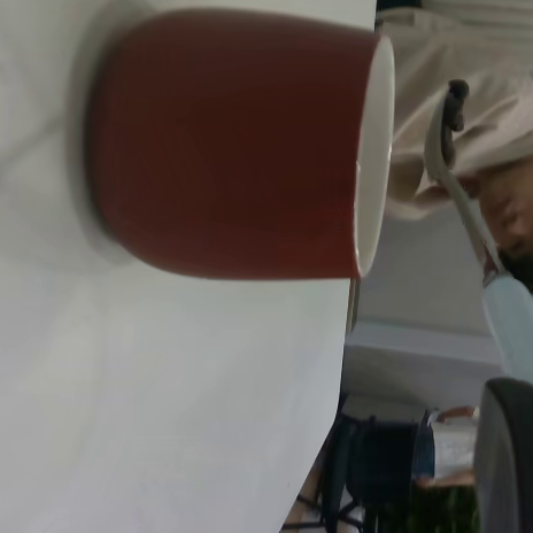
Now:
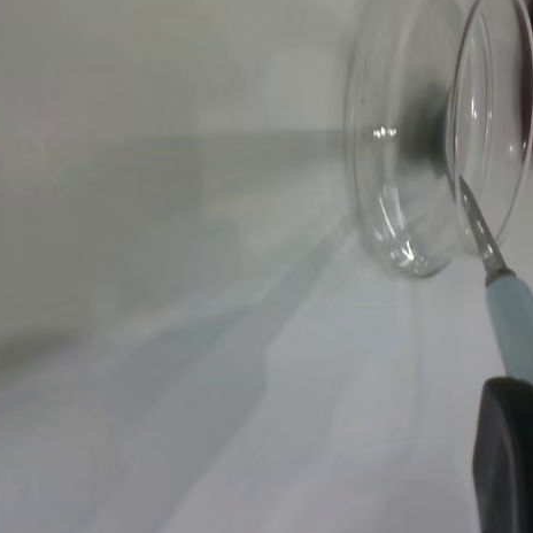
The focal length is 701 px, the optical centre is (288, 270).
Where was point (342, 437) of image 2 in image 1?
out of view
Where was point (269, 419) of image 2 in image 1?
out of view
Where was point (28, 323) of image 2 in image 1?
out of view
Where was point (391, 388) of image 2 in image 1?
out of view
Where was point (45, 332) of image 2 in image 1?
out of view
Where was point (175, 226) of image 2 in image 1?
out of view
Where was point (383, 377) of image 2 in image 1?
out of view
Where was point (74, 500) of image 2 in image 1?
out of view
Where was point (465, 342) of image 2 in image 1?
out of view
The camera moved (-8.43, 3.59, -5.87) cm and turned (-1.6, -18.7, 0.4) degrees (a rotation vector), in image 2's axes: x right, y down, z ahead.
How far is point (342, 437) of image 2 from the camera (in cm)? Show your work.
Same point in image 1: out of view, so can't triangulate
Estimated depth ~ 19.7 cm
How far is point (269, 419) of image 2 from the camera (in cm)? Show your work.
Same point in image 1: out of view, so can't triangulate
Estimated depth ~ 16.3 cm
